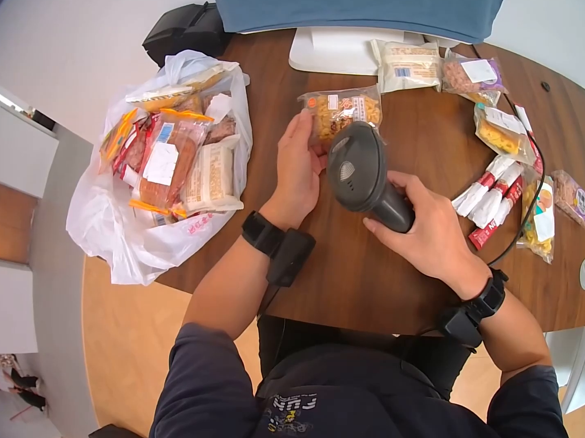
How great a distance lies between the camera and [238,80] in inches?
15.12

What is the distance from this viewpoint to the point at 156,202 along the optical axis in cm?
32.5

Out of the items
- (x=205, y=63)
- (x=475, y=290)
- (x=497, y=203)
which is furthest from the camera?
(x=205, y=63)

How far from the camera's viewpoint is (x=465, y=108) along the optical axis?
1.051 ft

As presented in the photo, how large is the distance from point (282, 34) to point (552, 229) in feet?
2.026

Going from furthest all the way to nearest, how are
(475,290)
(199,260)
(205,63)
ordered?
1. (205,63)
2. (199,260)
3. (475,290)

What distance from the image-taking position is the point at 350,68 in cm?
37.6

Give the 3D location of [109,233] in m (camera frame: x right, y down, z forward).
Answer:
(-0.259, 0.019, 0.287)

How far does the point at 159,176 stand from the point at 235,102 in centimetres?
17.3

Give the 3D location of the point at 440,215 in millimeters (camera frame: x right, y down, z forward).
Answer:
(143, -4, 214)

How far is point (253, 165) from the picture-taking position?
38.6 centimetres

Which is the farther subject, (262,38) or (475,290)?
(262,38)

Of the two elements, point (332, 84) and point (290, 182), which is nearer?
point (290, 182)

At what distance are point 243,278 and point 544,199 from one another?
0.442m

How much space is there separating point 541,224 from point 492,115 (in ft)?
0.595

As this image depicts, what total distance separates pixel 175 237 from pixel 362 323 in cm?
28.4

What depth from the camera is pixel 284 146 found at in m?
0.304

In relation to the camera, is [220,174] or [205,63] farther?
[205,63]

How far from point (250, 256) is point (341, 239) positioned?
0.123m

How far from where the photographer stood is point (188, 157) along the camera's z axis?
1.070 ft

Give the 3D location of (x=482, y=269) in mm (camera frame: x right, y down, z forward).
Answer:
(206, 55, 213)

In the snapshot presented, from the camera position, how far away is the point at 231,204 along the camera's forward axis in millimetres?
356

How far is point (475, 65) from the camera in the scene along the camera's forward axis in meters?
0.265
